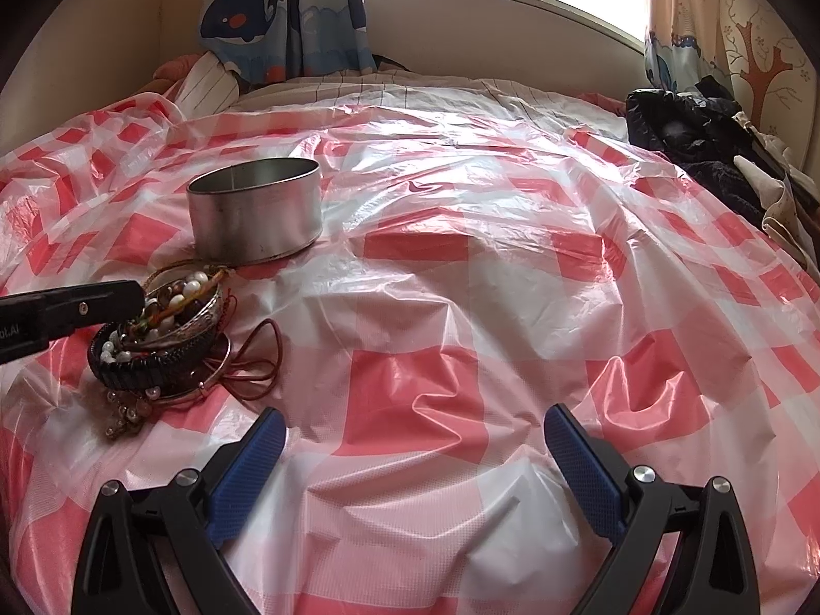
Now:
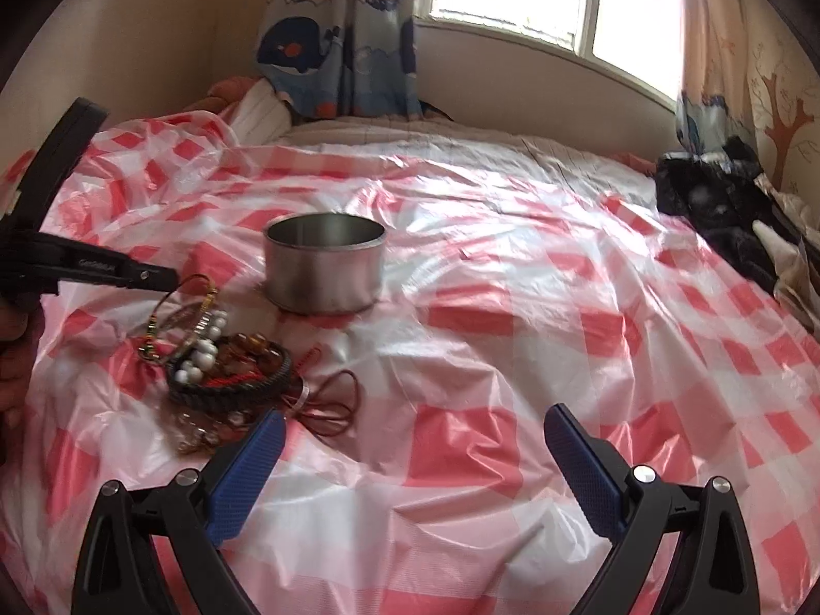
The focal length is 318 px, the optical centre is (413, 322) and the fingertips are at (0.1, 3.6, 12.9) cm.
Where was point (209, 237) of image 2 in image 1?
[144, 208]
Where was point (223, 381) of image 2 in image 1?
[142, 353]
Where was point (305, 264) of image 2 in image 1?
[228, 208]
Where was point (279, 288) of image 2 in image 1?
[205, 242]
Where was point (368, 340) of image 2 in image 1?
[297, 282]
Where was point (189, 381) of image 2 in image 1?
[110, 359]
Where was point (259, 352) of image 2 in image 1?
[180, 314]
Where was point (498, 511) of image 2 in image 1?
[457, 482]
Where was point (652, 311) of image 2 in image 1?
[636, 228]
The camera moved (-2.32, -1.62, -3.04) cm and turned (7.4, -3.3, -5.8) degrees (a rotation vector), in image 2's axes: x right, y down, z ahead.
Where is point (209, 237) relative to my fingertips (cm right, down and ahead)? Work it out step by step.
In image 1: (144, 208)
Lens distortion: too large to triangulate
Depth by eye: about 24.6 cm
Right of the camera: about -19.2 cm
Down from the camera: about -7.9 cm
From the fingertips = (right, down, depth) - fingertips = (-19.2, -7.9, 24.6) - (0.1, 3.6, 12.9) = (-19.3, -11.5, 11.7) cm
Between the fingers? no
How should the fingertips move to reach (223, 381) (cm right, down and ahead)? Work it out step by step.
In image 1: (142, 353)
Lens distortion: too large to triangulate
Depth by eye: about 14.0 cm
Right of the camera: about -9.7 cm
Down from the camera: about 3.1 cm
From the fingertips = (right, down, depth) - fingertips = (-9.7, 3.1, 14.0) - (0.1, 3.6, 12.9) = (-9.8, -0.5, 1.1) cm
Between the fingers? no
